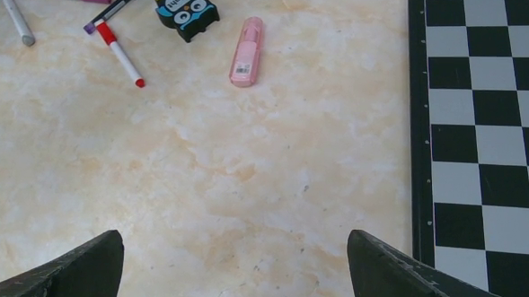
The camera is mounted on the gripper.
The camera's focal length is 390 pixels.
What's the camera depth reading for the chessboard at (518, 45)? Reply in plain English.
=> 34.7 cm from the camera.
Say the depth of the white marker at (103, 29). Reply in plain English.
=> Around 44.4 cm.
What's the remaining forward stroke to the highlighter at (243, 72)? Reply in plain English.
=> About 25.9 cm along the axis.
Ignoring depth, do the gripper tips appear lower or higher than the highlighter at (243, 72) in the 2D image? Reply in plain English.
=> The gripper tips are lower in the 2D image.
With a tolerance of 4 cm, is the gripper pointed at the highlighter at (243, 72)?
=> No.
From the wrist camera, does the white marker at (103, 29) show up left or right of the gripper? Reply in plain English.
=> I'd say left.
